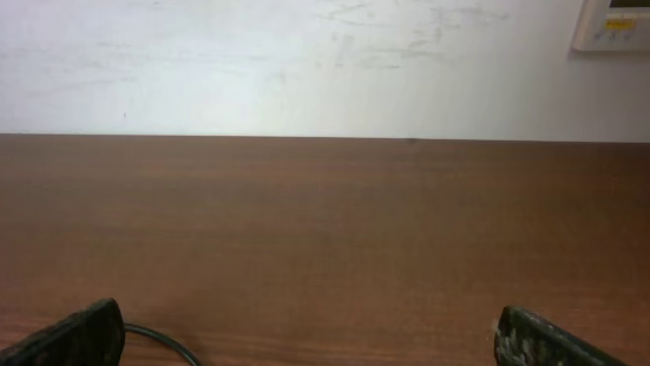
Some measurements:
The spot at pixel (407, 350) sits 28.9 centimeters from the camera.
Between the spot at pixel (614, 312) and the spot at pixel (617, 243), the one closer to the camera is the spot at pixel (614, 312).
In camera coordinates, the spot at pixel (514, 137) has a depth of 62.7 centimeters.
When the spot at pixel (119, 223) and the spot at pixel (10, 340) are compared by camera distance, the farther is the spot at pixel (119, 223).
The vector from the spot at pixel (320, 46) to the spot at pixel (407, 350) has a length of 43.3 centimeters.
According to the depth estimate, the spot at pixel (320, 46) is 56.5 centimeters from the camera.
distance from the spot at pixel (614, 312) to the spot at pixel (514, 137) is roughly 36.1 centimeters
